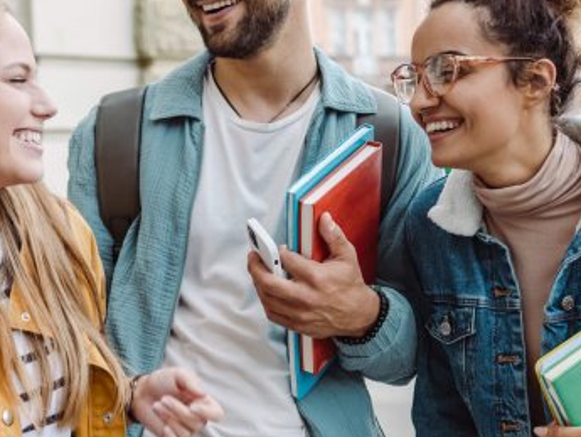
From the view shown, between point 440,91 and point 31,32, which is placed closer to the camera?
point 440,91

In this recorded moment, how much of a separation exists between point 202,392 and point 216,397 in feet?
0.91

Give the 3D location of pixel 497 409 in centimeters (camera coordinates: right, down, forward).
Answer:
(38, 35, 218)

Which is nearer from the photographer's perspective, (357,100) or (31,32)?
(357,100)

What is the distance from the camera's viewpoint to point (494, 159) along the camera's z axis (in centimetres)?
216

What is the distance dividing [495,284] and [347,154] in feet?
1.20

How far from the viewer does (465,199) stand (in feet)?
7.31

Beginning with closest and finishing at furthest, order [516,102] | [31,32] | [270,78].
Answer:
[516,102] < [270,78] < [31,32]

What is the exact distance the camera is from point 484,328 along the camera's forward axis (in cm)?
219

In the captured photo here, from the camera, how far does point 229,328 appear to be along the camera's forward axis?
2393mm

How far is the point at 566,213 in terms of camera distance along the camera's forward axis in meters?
2.20

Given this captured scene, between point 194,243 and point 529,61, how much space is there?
0.78 metres

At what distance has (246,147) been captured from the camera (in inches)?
99.1

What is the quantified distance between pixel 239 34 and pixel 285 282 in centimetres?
60

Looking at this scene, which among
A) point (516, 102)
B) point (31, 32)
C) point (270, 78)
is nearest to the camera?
point (516, 102)

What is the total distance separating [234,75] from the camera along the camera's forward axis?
256cm

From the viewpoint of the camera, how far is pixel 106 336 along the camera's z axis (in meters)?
2.40

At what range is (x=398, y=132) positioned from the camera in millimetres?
2555

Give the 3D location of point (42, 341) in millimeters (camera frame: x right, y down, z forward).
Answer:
(-432, 214, 2080)

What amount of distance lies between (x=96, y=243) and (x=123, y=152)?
0.22 m

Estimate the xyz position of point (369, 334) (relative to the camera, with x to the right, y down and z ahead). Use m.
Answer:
(0.15, 0.22, 2.25)

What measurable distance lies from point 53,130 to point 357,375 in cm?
431

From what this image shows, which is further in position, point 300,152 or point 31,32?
point 31,32
